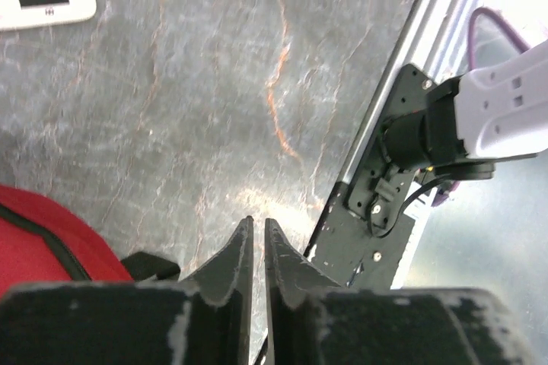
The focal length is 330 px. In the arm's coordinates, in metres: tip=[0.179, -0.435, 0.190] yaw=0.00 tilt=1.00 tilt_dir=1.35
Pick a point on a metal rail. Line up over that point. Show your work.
Metal rail: pixel (377, 103)
Spot straight below the gripper: (204, 217)
Error right in the picture ≈ 0.201 m
Error up in the picture ≈ 0.131 m
Picture right, in the arm's axes = (cos(yaw), sin(yaw)) = (cos(0.00), sin(0.00)) = (1.000, 0.000)
Picture up, in the arm's axes = (-sin(yaw), cos(yaw)) = (0.000, 1.000)
Move = error right × picture right + error up × picture up = 0.201 × (1.000, 0.000) + 0.131 × (0.000, 1.000) = (0.201, 0.131) m
New position = tip + move = (0.179, -0.435) + (0.201, 0.131) = (0.380, -0.304) m
Length of the move = √(0.201² + 0.131²) = 0.240 m
Lined up before moving (within 0.02 m)? 0.240 ≥ 0.02, so no
